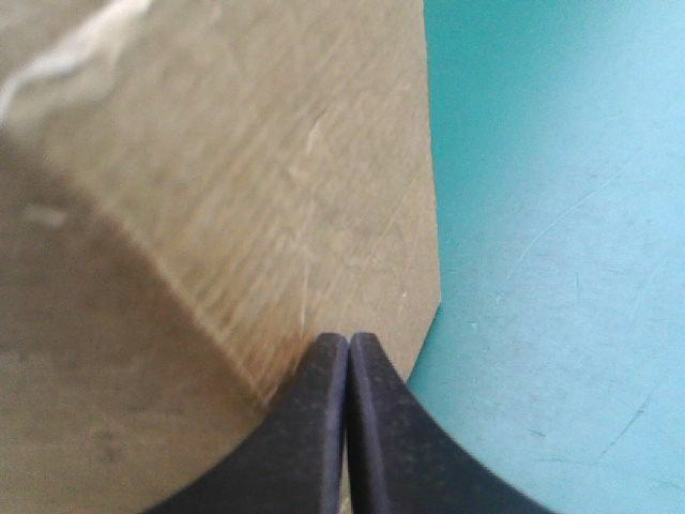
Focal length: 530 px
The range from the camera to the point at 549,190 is 26.0 cm.
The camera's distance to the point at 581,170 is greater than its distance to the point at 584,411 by 4.9 cm.
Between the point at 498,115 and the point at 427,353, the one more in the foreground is the point at 427,353.
